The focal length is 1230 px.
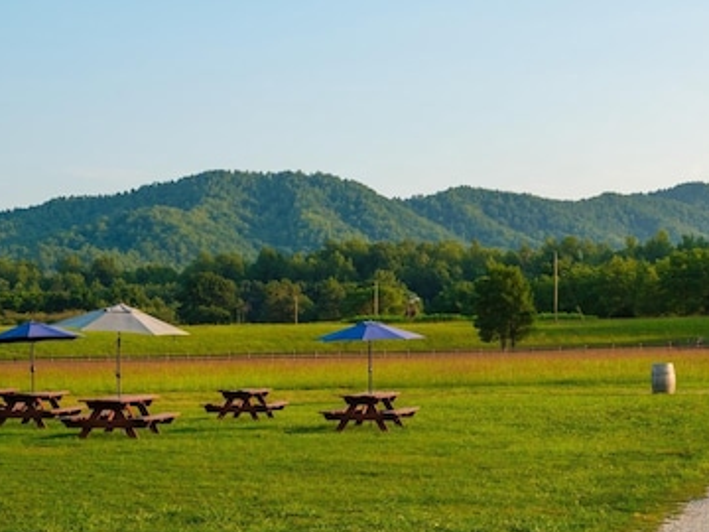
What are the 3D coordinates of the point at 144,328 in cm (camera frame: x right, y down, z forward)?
(-356, 107, 2124)

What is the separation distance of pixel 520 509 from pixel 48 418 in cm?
1447

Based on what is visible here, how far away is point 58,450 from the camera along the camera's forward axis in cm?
1802

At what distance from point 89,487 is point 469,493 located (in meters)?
4.20

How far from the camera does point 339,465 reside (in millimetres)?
15354

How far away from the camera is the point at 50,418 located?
23857 millimetres

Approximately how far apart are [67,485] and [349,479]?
10.2ft

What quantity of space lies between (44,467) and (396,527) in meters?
6.79

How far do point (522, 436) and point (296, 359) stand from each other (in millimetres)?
29181

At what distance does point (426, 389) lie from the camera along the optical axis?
34.8 meters

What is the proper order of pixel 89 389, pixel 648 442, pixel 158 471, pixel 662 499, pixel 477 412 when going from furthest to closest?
pixel 89 389
pixel 477 412
pixel 648 442
pixel 158 471
pixel 662 499

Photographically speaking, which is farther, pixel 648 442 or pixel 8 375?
pixel 8 375

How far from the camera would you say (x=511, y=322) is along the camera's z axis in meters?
77.6

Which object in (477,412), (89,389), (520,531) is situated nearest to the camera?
(520,531)

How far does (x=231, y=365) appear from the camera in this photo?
4229 cm

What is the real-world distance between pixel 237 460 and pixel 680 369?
2634 cm

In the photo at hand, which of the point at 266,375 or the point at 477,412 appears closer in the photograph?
the point at 477,412

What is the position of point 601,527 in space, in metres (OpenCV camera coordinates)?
(2.14, 2.26, 10.44)

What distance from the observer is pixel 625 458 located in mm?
15996

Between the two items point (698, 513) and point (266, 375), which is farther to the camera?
point (266, 375)

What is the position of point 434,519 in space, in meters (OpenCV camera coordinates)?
(0.71, 2.26, 10.86)

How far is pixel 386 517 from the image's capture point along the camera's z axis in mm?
11005

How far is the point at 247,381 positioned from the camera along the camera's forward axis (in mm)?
37436
